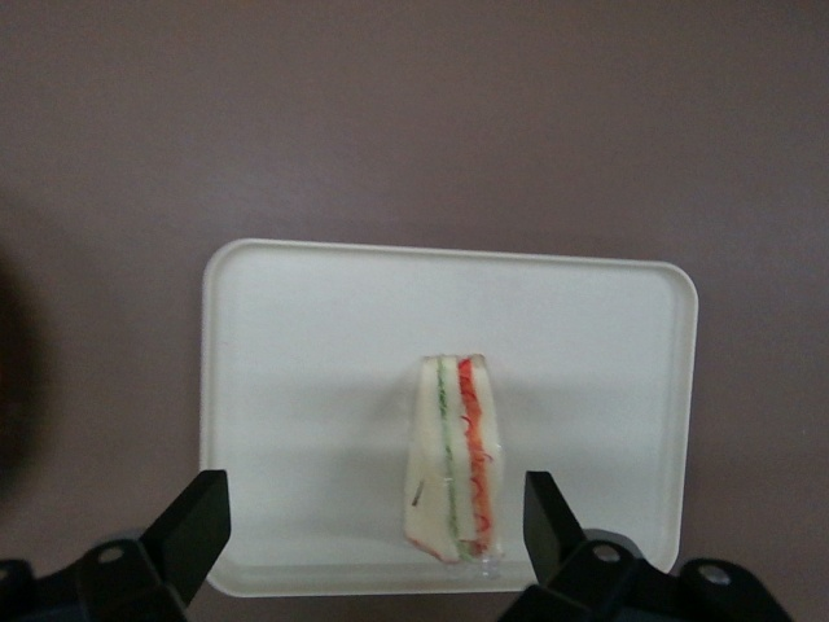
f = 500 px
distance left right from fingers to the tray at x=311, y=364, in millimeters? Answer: 66 millimeters left.
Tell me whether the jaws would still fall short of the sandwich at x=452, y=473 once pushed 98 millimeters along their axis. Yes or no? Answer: Yes.
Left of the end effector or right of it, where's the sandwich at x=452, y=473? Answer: Right.
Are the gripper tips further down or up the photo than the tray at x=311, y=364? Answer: Down.
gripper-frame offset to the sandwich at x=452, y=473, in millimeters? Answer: 35 millimeters right, 75 millimeters down, 151 millimeters forward.
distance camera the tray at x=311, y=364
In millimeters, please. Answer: Approximately 376 millimeters.
